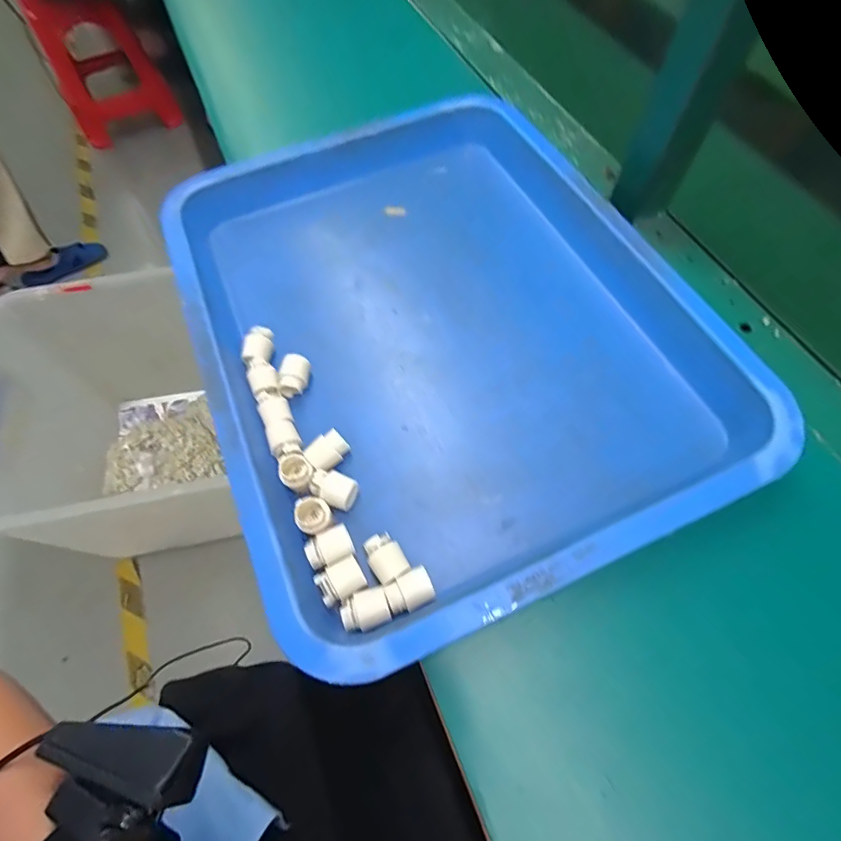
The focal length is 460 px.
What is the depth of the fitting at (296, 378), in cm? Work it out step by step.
Endpoints: (291, 353), (291, 398)
Actual span: about 3.3 cm
Span in the image = 398 - 353 = 45 px
Distance from the camera = focal length * actual span / span in the image = 460 * 3.3 / 45 = 33.7 cm
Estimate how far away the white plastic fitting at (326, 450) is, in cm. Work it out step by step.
Endpoints: (311, 465), (342, 437)
Actual span: about 2.8 cm
Span in the image = sqrt((342 - 311)^2 + (465 - 437)^2) = 42 px
Distance from the camera = focal length * actual span / span in the image = 460 * 2.8 / 42 = 30.7 cm
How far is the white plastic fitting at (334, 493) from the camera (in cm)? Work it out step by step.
Endpoints: (312, 477), (355, 500)
Actual span: about 3.2 cm
Span in the image = sqrt((355 - 312)^2 + (500 - 477)^2) = 49 px
Distance from the camera = focal length * actual span / span in the image = 460 * 3.2 / 49 = 30.0 cm
